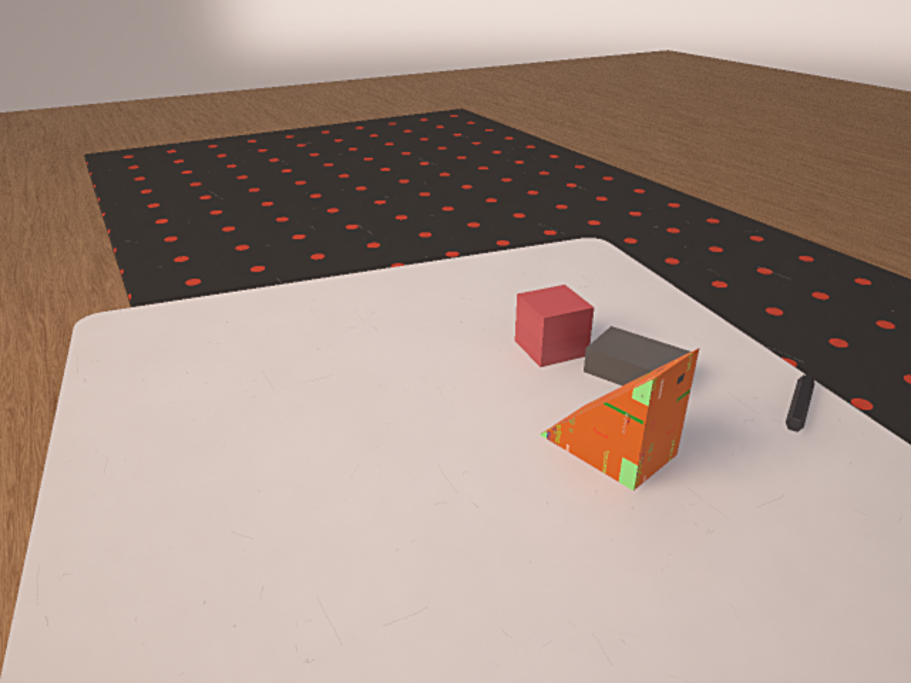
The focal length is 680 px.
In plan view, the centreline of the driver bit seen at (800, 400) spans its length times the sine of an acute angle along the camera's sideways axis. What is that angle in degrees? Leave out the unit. 31
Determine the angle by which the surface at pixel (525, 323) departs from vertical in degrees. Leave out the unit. 0
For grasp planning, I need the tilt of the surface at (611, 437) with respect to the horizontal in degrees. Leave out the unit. 90
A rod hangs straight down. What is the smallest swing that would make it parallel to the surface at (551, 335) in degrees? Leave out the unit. 0
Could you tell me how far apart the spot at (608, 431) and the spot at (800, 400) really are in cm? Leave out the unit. 13.4
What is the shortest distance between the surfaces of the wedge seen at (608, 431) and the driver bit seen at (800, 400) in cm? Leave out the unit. 7.0
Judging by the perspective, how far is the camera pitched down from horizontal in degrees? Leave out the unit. 31
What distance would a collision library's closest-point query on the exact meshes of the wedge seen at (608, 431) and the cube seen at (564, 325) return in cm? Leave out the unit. 4.6
